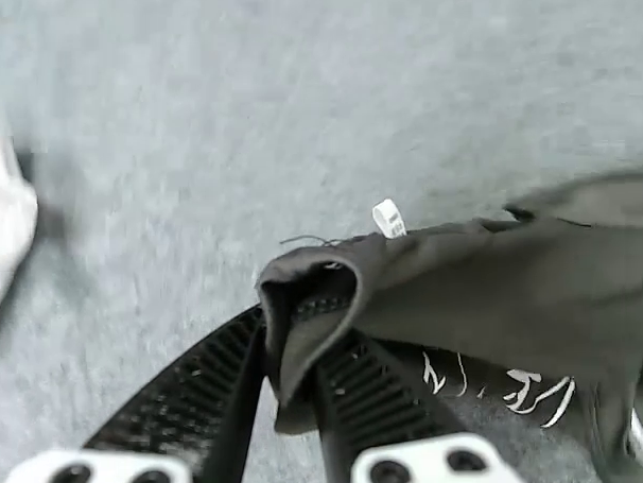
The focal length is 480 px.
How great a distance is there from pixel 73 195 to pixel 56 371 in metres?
0.132

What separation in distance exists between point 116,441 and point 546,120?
36.5 centimetres

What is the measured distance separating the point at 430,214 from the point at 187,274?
7.26 inches

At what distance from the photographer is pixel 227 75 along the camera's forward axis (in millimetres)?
392

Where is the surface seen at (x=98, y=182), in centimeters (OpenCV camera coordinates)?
(-17.6, -4.7, 37.6)

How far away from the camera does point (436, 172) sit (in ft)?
1.186

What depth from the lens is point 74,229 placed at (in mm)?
367

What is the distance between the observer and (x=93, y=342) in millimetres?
350

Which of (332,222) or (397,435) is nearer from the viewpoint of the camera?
(397,435)

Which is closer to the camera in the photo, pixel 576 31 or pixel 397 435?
pixel 397 435

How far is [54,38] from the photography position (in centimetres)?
41.1

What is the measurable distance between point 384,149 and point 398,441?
0.304m

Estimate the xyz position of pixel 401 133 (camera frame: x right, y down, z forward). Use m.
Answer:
(0.061, -0.083, 0.370)

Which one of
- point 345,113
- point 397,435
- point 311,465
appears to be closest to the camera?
point 397,435

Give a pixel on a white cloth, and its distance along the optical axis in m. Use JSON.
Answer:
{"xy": [1, 238], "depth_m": 0.344}

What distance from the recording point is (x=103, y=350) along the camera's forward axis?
13.75 inches

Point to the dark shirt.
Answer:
[489, 291]

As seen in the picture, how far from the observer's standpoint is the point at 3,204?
0.348 m

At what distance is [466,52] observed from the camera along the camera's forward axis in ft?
1.236
